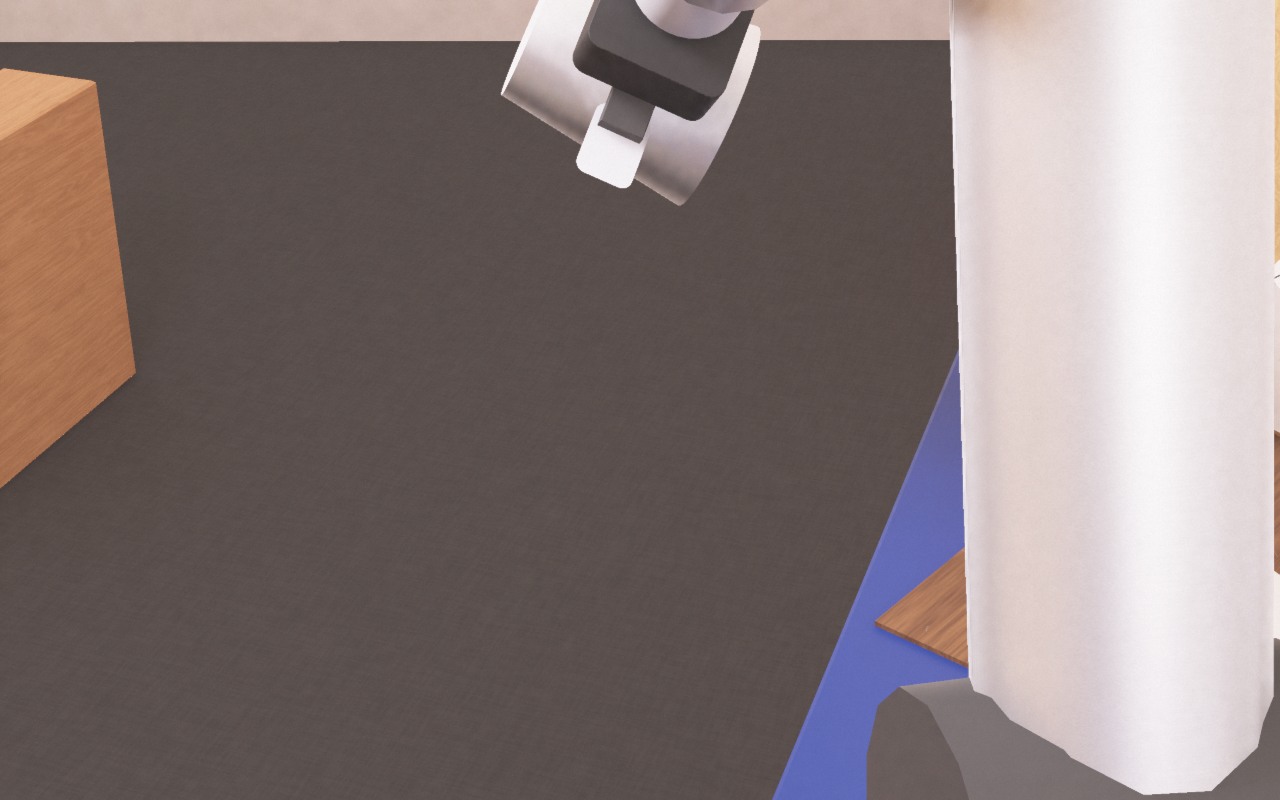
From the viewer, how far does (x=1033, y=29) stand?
0.35 metres

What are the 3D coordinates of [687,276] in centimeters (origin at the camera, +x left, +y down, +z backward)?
(-7.7, -20.1, -314.8)

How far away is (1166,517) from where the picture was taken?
365 millimetres

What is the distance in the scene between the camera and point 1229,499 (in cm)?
36.9

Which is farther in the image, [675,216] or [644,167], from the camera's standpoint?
[675,216]

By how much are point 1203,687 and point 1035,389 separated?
0.07 meters

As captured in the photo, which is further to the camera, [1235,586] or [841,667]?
[841,667]

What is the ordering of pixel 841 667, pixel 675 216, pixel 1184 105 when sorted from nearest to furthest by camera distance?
pixel 1184 105
pixel 841 667
pixel 675 216

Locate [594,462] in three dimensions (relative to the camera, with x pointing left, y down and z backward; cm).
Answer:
(6.2, 8.6, -264.5)

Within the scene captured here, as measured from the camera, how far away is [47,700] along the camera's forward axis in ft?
7.18

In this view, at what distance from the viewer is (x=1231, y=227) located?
35.9 centimetres

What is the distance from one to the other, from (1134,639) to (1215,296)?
67 mm

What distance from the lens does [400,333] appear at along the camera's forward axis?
9.733 ft

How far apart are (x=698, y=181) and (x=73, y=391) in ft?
6.67

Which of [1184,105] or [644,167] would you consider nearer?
[1184,105]

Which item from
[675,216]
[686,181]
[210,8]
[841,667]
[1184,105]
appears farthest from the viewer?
[210,8]

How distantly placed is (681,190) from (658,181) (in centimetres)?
1.1

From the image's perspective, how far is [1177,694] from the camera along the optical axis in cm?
37.2

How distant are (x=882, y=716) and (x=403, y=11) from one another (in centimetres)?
381.6

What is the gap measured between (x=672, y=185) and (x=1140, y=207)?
1.640 ft

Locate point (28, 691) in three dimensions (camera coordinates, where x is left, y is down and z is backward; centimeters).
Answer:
(69.7, 33.2, -220.3)

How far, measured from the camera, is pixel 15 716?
7.099 feet

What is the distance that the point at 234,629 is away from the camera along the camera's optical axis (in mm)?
2308
